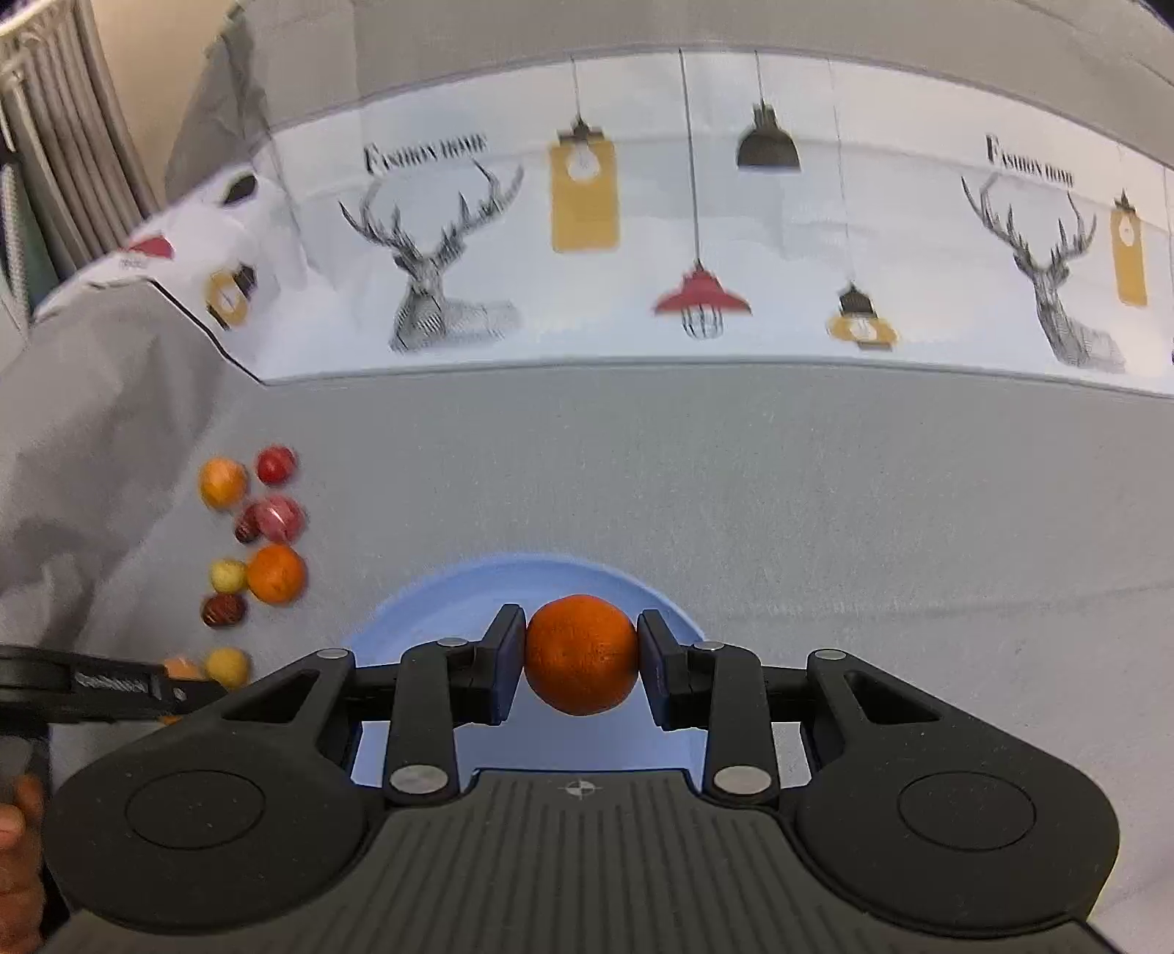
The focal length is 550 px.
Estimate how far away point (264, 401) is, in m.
0.440
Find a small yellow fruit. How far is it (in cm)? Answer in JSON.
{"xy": [226, 664], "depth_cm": 25.1}
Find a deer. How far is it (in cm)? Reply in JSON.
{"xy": [430, 319], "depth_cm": 46.9}
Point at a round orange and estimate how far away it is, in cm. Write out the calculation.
Position in the image: (580, 643)
Opposite edges: (581, 594), (581, 715)
Span in the image = 715 − 594 = 121 px
Actual span ≈ 3.1 cm
Distance from the camera = focal length × actual span / span in the image = 550 × 3.1 / 121 = 14.1 cm
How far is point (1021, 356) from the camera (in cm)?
35.9
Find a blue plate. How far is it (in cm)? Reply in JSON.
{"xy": [458, 601], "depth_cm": 27.1}
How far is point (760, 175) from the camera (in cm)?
40.2
